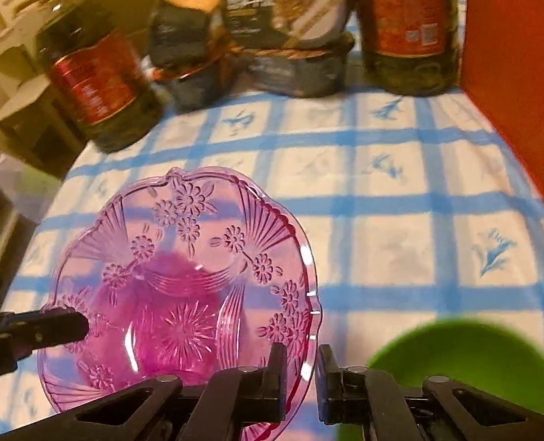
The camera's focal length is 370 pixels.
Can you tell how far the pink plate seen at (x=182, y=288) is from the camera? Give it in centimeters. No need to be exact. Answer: 20 centimeters
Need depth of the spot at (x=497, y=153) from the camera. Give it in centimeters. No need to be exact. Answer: 41 centimeters
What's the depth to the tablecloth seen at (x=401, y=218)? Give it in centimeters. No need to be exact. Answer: 39 centimeters
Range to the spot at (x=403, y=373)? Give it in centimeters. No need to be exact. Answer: 22 centimeters
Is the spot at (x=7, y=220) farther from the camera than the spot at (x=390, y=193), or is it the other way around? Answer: the spot at (x=7, y=220)
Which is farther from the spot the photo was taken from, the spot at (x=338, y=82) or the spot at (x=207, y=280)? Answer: the spot at (x=338, y=82)
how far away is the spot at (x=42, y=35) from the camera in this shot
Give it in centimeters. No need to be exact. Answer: 46 centimeters
